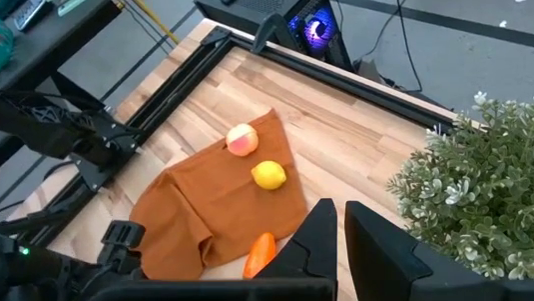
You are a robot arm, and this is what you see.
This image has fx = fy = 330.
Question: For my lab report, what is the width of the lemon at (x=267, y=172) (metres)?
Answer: 0.047 metres

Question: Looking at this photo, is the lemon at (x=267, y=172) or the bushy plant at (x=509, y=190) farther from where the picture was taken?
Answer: the lemon

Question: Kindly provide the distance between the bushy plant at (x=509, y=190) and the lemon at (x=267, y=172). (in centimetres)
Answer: 33.1 centimetres

